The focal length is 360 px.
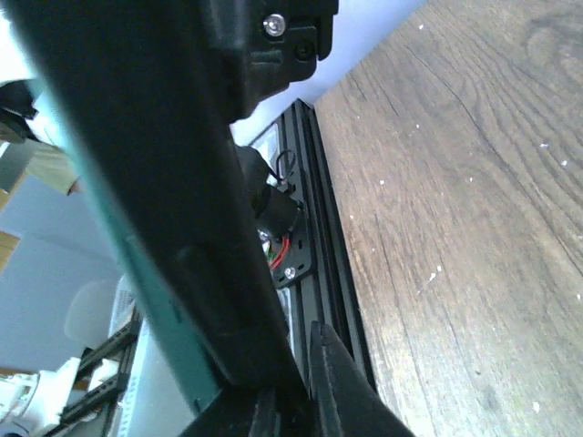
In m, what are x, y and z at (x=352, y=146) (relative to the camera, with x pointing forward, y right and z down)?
(0.502, 0.089, -0.102)

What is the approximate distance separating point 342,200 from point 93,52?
17.20 inches

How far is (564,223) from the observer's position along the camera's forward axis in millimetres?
263

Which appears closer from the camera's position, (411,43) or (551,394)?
(551,394)

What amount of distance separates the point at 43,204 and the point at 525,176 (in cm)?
372.6

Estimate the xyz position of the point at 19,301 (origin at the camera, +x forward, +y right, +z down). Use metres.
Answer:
(2.827, -2.174, 0.671)

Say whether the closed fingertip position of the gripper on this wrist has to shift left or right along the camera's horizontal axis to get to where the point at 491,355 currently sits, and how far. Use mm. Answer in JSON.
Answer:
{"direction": "right", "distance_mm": 147}

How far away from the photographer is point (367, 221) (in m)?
0.414

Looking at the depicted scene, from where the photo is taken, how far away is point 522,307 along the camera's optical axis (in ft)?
0.848

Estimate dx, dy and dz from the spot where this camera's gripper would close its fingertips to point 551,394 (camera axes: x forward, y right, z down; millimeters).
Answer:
(130, 166, 78)

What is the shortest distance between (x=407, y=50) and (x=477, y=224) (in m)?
0.316

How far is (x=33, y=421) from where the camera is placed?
843 mm

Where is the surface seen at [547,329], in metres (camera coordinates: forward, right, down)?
(0.242, 0.177, 0.076)

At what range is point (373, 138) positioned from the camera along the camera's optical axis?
1.564 feet

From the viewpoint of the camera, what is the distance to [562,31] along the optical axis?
339 mm

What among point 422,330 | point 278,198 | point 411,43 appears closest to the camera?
point 422,330

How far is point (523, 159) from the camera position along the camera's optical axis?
0.309 m

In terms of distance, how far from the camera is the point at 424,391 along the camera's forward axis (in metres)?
0.282

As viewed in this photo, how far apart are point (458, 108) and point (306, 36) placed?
32.1 cm

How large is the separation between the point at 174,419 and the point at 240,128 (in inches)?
21.71

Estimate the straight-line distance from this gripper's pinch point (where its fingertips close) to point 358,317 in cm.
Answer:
28.8

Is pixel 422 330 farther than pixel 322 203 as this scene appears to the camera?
No

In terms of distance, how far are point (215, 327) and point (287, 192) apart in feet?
1.674

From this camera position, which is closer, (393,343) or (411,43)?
(393,343)

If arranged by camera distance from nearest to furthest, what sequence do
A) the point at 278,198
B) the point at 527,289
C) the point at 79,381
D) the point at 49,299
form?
the point at 527,289 < the point at 278,198 < the point at 79,381 < the point at 49,299

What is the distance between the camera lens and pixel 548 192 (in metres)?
0.281

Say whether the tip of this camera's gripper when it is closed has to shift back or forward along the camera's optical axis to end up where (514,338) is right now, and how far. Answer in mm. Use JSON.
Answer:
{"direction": "forward", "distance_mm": 158}
